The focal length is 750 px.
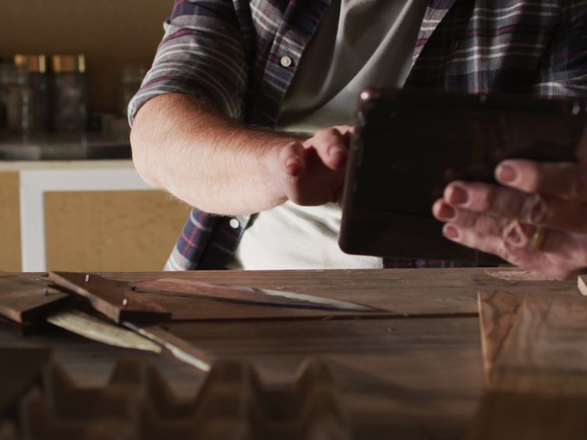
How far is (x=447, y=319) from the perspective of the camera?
0.65 metres

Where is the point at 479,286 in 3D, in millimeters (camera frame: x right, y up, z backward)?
(183, -65, -740)

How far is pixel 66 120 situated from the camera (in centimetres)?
221

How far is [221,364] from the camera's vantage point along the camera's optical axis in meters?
0.48

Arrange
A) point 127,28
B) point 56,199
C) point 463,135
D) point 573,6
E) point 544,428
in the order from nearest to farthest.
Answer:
1. point 544,428
2. point 463,135
3. point 573,6
4. point 56,199
5. point 127,28

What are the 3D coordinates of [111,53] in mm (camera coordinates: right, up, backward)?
(-551, 504, -2274)

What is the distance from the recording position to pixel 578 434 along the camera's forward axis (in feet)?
1.43

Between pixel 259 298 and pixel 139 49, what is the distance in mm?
1755

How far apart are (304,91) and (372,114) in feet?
2.14

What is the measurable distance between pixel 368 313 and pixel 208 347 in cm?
15

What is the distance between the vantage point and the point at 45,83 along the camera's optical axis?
2.20 metres

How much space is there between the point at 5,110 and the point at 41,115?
12 centimetres

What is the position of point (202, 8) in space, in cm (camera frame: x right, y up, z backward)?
(-15, 34, -121)

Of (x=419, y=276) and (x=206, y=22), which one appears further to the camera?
(x=206, y=22)

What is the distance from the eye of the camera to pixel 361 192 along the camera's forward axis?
0.63 metres

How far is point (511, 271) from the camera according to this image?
803mm

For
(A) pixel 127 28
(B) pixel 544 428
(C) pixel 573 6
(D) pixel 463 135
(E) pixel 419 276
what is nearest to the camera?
(B) pixel 544 428

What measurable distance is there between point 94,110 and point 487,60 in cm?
148

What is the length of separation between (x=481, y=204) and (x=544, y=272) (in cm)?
16

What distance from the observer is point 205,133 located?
3.29ft

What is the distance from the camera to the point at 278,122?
1.23 m

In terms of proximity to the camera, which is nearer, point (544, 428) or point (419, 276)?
point (544, 428)
